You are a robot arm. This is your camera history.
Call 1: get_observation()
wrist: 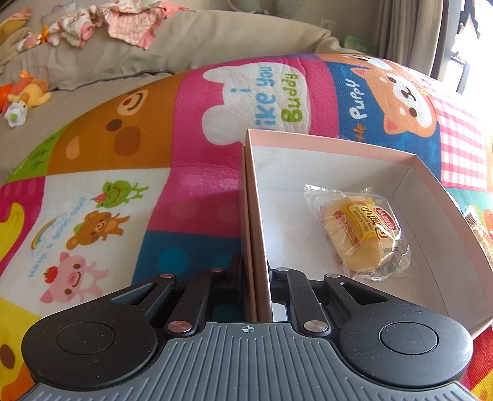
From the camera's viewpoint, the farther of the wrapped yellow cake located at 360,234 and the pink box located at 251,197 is the wrapped yellow cake.
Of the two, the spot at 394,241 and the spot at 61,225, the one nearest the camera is the spot at 394,241.
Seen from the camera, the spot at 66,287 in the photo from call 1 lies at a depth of 13.5 centimeters.
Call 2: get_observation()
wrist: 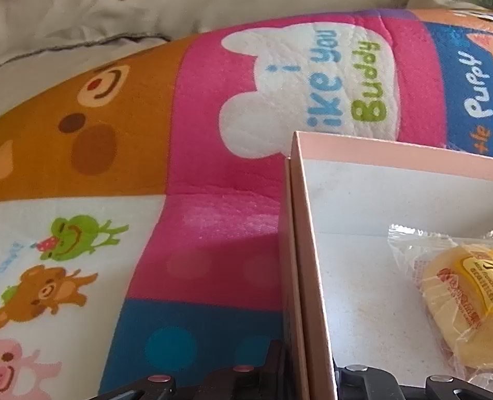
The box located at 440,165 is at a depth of 19.9 centimeters.
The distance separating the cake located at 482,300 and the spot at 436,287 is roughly 2.5 centimeters.
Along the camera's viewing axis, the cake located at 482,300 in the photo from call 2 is 15.1 centimeters out.
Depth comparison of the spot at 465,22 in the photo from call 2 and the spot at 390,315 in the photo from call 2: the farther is the spot at 465,22 in the photo from call 2.
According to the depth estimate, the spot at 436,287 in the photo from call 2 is 17.1 centimeters from the camera.
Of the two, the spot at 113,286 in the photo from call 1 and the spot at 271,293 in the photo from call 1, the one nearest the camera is the spot at 271,293 in the photo from call 1.
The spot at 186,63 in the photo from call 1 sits 75.6 centimeters from the camera.
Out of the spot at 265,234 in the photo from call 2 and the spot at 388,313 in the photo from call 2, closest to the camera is the spot at 388,313 in the photo from call 2.
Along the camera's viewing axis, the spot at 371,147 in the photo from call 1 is 20.1 centimeters out.
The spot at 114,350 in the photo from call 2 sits 16.3 centimeters from the camera.
